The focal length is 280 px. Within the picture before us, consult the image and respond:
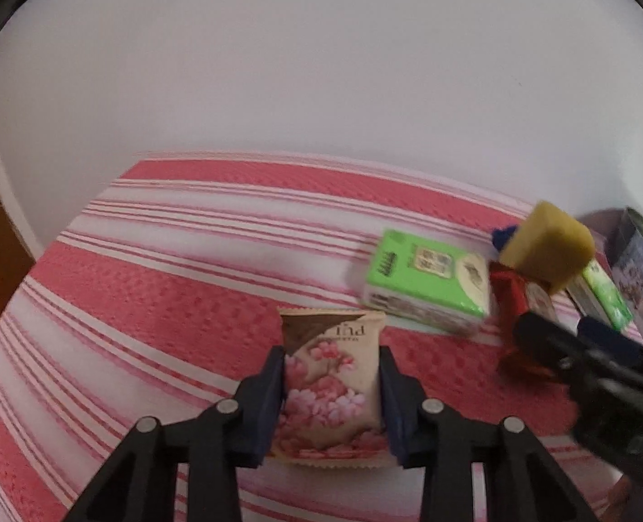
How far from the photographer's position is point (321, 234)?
7.88 inches

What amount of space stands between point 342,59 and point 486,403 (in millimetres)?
306

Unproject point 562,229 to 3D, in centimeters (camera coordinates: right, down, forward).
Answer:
(14.1, -2.2, 11.8)

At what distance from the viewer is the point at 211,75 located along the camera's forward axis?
0.835 feet

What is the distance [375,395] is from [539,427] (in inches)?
4.31

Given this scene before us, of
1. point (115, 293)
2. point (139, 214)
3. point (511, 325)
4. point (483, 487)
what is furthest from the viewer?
point (139, 214)

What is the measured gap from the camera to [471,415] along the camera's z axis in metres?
0.109

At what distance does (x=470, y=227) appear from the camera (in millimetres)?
219

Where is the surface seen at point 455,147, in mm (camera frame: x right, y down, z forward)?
(144, -127, 262)

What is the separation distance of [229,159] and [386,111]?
178mm

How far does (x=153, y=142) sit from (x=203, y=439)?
41.2 cm

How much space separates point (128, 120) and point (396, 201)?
15.63 inches

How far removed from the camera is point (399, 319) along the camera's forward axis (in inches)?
5.89

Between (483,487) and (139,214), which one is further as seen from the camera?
(139,214)

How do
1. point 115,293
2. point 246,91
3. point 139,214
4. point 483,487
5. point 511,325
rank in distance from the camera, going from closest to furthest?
point 483,487
point 511,325
point 115,293
point 139,214
point 246,91

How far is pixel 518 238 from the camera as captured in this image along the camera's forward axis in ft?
0.501

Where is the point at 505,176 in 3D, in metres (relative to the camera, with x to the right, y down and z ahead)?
(0.213, -0.104, 0.264)

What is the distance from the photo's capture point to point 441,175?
290mm

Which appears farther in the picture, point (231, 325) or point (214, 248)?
point (214, 248)

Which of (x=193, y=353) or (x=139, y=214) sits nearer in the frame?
(x=193, y=353)

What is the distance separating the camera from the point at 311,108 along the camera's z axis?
0.270m

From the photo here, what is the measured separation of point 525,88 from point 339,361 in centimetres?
31.1

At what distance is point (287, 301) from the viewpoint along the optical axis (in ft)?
0.517
